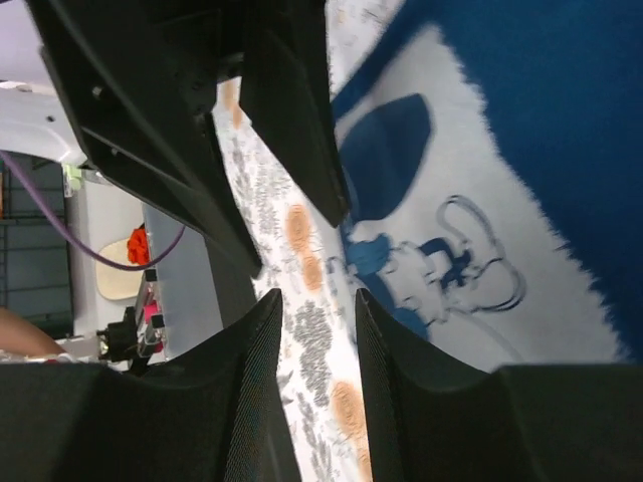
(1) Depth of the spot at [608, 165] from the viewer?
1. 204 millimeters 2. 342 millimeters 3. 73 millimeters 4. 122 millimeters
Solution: 4
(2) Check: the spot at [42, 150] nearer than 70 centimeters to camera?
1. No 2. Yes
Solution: 2
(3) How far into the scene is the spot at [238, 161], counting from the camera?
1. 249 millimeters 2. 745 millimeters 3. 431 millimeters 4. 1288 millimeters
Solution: 3
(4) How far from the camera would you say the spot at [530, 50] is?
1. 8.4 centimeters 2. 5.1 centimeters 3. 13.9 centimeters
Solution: 3
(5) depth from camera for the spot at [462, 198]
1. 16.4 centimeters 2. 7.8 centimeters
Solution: 1
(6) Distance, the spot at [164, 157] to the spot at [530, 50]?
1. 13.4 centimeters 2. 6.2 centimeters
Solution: 1
